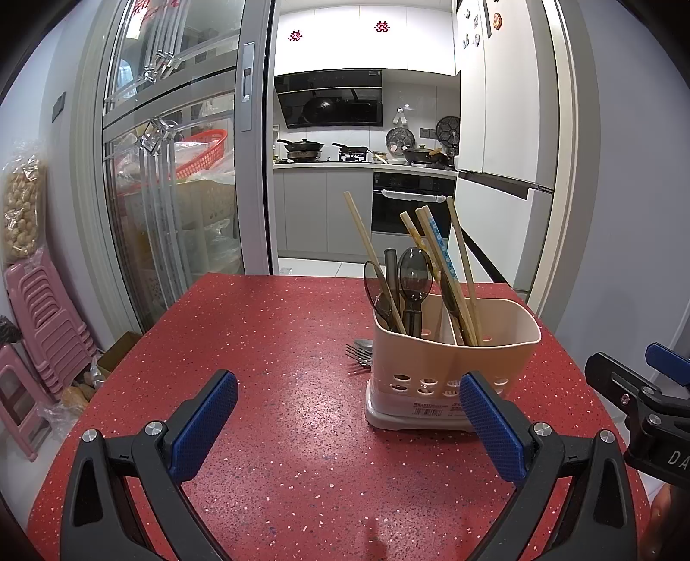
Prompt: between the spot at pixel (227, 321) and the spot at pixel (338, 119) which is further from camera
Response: the spot at pixel (338, 119)

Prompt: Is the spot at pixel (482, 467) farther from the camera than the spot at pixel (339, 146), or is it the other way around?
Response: the spot at pixel (339, 146)

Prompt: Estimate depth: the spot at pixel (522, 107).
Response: 45.9 centimeters

